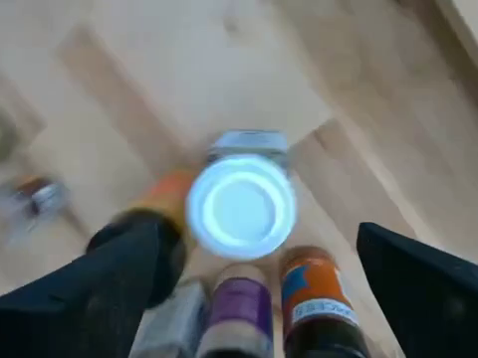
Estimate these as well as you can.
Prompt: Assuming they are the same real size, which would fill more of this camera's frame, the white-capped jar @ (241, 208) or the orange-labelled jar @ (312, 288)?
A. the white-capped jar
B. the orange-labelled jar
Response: A

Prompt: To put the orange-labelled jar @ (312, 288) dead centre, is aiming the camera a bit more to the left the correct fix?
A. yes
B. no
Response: B

